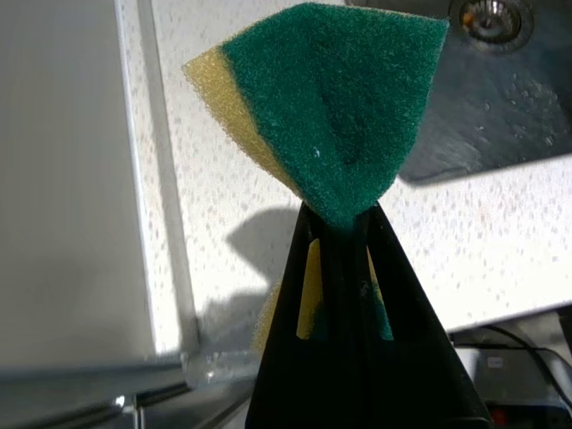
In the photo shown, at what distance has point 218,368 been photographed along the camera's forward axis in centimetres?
28.8

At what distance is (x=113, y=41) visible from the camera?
0.310 m

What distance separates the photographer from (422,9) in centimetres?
66.3

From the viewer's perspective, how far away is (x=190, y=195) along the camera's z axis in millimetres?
324

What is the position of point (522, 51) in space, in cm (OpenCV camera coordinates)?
(33.4, -23.1, 63.4)

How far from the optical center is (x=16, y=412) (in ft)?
0.655

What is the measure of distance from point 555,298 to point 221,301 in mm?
223

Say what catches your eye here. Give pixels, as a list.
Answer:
- green-and-yellow sponge [330,98]

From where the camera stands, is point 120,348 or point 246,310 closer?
point 120,348

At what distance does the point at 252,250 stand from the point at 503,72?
19.76 inches

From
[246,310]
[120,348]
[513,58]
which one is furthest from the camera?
[513,58]

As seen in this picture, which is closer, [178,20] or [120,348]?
[120,348]

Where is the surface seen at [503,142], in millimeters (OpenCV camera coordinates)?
(286, -95, 589)

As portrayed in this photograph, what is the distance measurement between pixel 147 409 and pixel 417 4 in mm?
630

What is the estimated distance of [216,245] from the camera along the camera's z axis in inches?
12.36

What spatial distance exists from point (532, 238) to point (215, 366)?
0.231 m

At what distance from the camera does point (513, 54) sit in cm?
63.3

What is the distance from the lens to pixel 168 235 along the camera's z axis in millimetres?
284
